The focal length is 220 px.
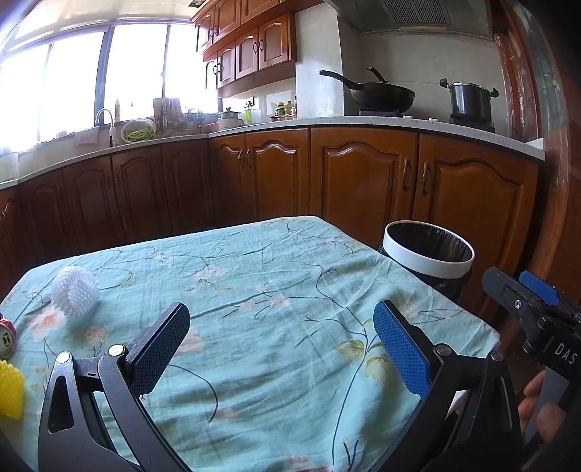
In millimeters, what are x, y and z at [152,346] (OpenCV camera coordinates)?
(-50, 43, 71)

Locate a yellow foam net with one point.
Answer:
(10, 389)

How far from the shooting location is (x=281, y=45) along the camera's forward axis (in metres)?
1.043

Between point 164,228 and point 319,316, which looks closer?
point 319,316

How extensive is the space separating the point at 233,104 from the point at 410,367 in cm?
241.2

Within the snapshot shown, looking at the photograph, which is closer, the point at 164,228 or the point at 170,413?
the point at 170,413

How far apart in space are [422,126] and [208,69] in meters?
2.039

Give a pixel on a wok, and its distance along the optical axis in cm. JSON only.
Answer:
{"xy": [378, 96], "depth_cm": 74.4}

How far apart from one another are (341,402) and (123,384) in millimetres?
164

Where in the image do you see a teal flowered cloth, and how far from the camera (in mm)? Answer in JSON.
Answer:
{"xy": [254, 291], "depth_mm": 297}

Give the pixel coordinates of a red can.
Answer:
(6, 336)

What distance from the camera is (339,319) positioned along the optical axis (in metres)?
0.237

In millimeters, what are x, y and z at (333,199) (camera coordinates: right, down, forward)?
(222, -158, 889)

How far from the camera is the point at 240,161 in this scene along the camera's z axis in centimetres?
125.3

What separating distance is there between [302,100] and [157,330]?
1392mm

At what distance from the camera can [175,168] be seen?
52.99 inches

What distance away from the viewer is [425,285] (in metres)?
0.280

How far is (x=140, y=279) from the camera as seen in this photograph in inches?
12.39

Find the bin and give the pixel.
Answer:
(429, 252)

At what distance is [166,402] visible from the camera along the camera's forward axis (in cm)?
13.5

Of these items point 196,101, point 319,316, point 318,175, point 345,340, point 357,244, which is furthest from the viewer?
point 196,101

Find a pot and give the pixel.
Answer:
(470,100)

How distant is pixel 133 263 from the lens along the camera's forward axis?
1.182ft
